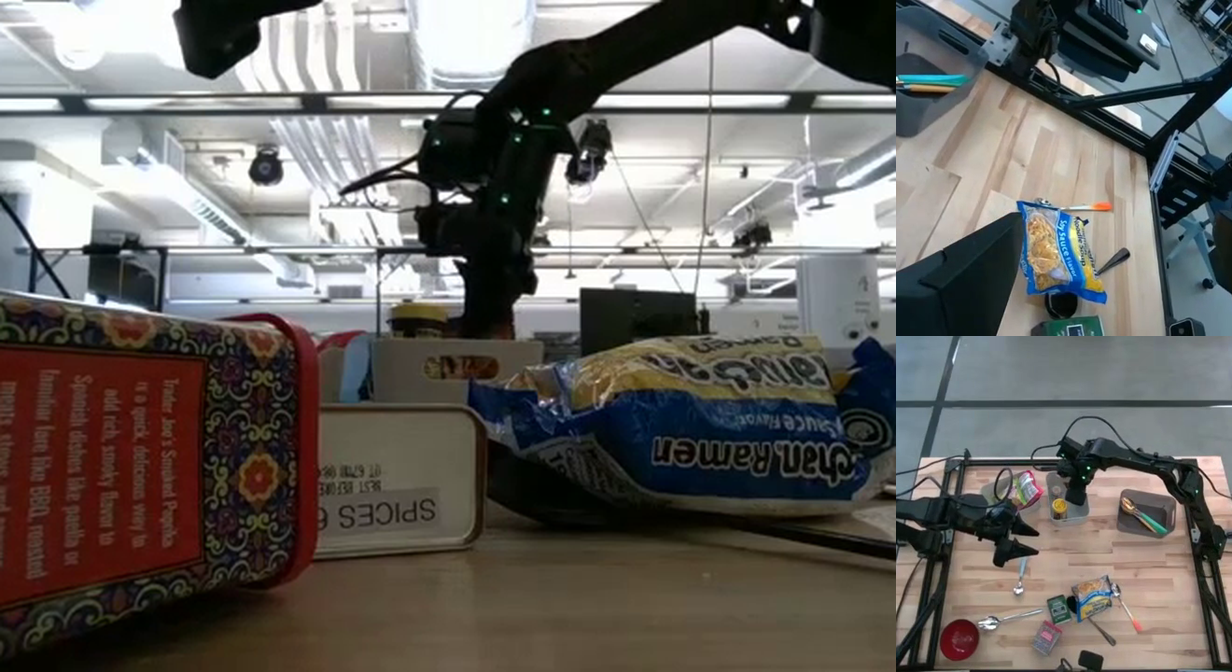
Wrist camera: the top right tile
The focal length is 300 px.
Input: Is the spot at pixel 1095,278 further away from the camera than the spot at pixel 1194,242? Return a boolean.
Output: false
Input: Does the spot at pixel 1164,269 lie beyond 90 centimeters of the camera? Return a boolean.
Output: false
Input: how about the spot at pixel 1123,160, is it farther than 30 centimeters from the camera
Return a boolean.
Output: true
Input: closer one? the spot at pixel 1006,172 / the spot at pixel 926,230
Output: the spot at pixel 926,230
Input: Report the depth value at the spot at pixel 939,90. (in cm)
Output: around 50.9 centimeters
